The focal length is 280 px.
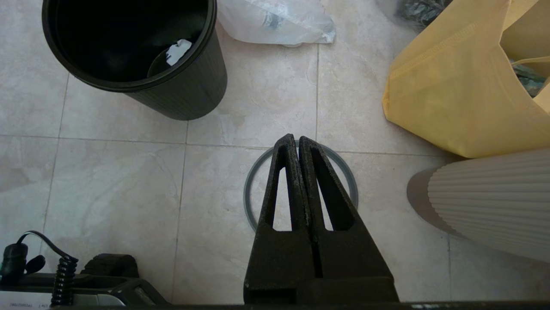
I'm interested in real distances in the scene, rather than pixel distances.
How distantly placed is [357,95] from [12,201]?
843 mm

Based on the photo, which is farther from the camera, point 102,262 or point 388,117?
point 388,117

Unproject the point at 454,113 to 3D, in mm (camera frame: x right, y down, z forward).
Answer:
(325, -76, 493)

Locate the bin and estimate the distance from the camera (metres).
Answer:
(184,92), 0.472 metres

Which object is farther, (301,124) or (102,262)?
(301,124)

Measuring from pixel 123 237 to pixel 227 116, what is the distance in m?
0.362

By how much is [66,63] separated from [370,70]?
605 mm

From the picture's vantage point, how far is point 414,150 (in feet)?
2.113

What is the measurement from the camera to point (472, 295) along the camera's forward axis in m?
0.602

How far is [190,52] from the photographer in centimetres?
39.7

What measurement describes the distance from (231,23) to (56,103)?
47.2cm

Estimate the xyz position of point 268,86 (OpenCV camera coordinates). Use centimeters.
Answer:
(-1.6, -16.7, 66.4)

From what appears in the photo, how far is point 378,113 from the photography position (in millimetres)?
654

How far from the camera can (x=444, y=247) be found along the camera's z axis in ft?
2.019

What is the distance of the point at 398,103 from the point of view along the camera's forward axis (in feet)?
1.951

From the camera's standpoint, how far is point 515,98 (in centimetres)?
33.4

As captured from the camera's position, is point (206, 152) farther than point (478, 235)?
Yes

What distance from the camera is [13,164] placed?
0.639 meters
